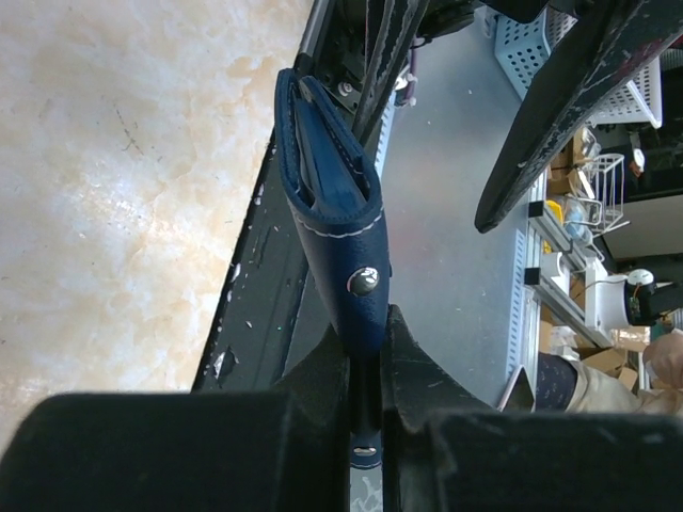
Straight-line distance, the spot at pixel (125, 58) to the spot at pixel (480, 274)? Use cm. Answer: About 48.5 cm apart.
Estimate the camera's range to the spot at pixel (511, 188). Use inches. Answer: Roughly 5.2 in from the viewpoint.
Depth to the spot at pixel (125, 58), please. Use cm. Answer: Estimated at 29.2 cm.
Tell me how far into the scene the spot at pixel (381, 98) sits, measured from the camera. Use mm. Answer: That's 124 mm.
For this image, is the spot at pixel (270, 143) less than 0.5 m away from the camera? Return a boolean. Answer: true
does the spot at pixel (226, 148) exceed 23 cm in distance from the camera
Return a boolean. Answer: true
